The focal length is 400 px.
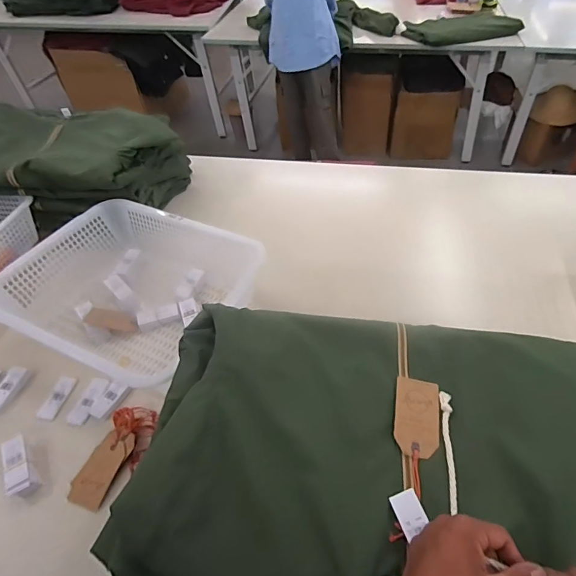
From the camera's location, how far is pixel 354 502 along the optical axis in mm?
457

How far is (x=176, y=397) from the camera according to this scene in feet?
1.82

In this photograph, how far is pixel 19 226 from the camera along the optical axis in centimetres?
106.0

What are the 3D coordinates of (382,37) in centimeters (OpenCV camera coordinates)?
(51.6, -135.3, 205.9)

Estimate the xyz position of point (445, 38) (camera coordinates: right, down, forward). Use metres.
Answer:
(0.843, -1.332, 1.998)

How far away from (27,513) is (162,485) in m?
0.39

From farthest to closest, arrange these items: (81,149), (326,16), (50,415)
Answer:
(326,16), (81,149), (50,415)

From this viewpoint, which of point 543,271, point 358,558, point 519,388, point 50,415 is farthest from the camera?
point 543,271

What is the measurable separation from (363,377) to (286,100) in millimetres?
2114

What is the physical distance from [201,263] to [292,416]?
1.847ft

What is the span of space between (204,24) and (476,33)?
1516mm

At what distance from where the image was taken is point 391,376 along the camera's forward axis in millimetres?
546

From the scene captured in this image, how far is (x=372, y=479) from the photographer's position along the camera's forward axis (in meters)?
0.47

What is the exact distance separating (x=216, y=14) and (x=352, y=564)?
2722mm

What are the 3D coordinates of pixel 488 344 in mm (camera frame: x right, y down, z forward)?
(287, 80, 545)

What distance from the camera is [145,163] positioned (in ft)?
3.48

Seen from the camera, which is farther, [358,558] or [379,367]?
[379,367]

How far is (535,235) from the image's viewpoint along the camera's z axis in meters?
1.04

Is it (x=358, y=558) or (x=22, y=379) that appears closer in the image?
(x=358, y=558)

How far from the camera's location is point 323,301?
94.0cm

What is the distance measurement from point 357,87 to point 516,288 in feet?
6.39

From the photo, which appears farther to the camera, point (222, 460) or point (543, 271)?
point (543, 271)

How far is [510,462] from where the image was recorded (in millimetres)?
459
